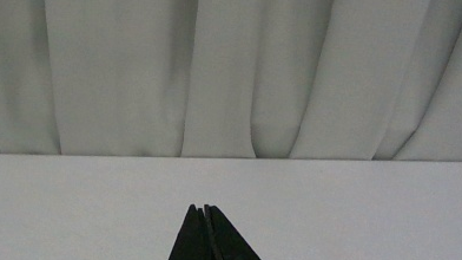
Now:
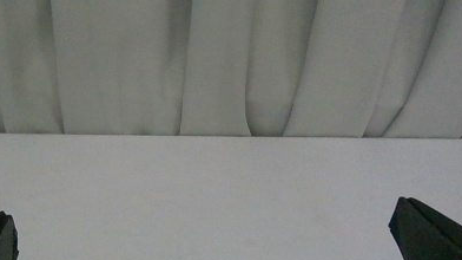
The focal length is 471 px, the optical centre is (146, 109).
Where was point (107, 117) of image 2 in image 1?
[106, 138]
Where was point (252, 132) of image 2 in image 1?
[257, 154]
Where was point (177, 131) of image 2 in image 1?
[179, 153]
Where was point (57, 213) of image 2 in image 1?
[52, 245]
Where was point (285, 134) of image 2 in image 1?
[292, 156]
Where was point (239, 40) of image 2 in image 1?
[245, 62]
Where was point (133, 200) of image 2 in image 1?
[133, 230]
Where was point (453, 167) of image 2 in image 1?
out of view
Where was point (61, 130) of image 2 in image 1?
[58, 151]
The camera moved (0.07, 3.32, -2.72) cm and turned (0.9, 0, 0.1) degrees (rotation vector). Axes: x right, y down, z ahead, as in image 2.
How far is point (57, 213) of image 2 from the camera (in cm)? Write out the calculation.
Match in image 1: (52, 245)
Lens distortion: small
Without the rotation = (52, 245) rotated by (-0.9, 0, -0.1) degrees = (52, 253)
Disparity in y = 253 - 213 = 40 px
Pixels from centre = 253 - 109 = 144 px
Depth = (focal length × move down - pixels from centre × move ahead) / disparity = (471 × 3.32 - 144 × (-2.72)) / 40 = (1563.72 - (-391.68)) / 40 = 1955.4 / 40 = 48.9 cm
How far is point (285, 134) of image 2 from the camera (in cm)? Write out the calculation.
Match in image 1: (292, 156)
Lens distortion: small
Without the rotation = (292, 156) rotated by (-0.9, 0, -0.1) degrees = (292, 163)
Disparity in y = 163 - 134 = 29 px
Pixels from centre = 163 - 109 = 54 px
Depth = (focal length × move down - pixels from centre × move ahead) / disparity = (471 × 3.32 - 54 × (-2.72)) / 29 = (1563.72 - (-146.88)) / 29 = 1710.6 / 29 = 59.0 cm
